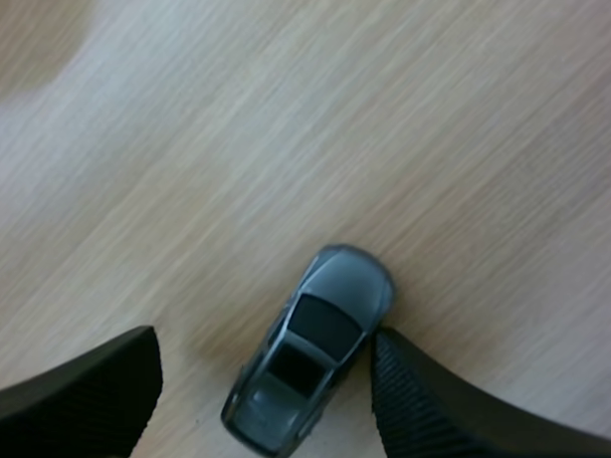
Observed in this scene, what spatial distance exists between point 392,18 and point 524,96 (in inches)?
1.61

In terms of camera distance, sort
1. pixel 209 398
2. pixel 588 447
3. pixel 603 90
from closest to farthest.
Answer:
pixel 588 447 < pixel 603 90 < pixel 209 398

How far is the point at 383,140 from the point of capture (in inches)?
4.22

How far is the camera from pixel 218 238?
117mm

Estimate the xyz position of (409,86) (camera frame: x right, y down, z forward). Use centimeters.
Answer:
(2.8, -3.9, 10.6)

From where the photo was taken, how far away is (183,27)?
0.389ft

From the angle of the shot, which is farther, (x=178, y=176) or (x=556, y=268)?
(x=178, y=176)

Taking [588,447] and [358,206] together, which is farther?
[358,206]

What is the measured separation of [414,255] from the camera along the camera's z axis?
0.11 metres

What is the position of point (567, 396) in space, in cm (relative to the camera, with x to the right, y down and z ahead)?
(6.8, 4.3, 9.8)

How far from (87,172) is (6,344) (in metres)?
0.07

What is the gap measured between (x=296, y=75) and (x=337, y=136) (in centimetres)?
2.1

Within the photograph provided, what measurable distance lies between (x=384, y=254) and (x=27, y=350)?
4.84 inches

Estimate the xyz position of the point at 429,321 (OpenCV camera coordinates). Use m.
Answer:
(0.034, 0.025, 0.105)

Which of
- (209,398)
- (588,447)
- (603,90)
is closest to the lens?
(588,447)

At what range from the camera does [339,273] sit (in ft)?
0.30

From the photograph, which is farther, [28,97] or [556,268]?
[28,97]

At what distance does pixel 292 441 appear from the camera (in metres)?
0.09

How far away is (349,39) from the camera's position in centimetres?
10.9

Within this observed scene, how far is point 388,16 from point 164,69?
0.07 metres

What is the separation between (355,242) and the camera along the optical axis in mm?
109

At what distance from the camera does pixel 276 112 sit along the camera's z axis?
0.11m

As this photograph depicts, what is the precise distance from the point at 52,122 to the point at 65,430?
0.324 feet
